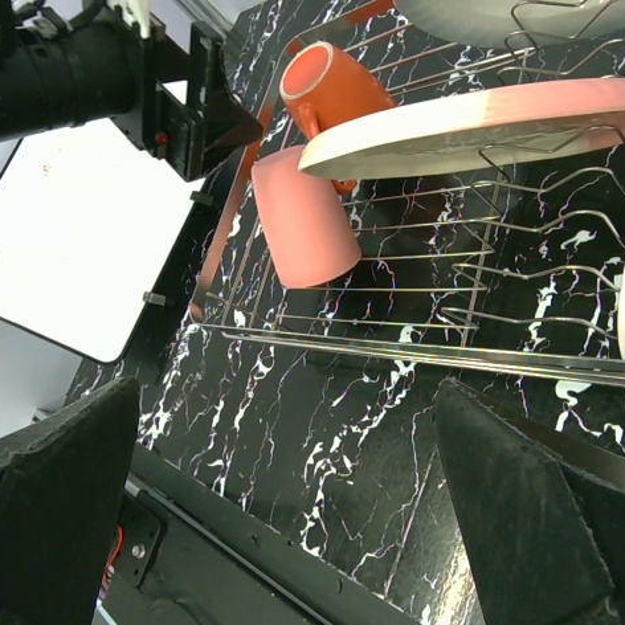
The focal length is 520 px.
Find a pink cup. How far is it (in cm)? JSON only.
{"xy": [313, 244], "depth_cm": 42.6}
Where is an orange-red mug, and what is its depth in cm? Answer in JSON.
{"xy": [327, 89], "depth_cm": 42.4}
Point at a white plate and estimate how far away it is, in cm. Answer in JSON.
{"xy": [481, 23], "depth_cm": 37.9}
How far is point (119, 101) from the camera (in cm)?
32.6
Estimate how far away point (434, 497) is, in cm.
36.7
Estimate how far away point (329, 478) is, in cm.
42.9
